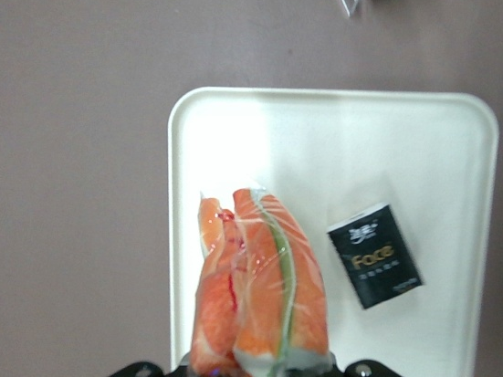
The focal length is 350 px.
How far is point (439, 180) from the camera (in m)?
0.29
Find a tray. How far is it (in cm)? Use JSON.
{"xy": [334, 153], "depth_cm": 29.4}
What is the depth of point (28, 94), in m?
0.30
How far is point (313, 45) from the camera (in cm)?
28.6
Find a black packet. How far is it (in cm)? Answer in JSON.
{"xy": [369, 243], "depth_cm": 27.5}
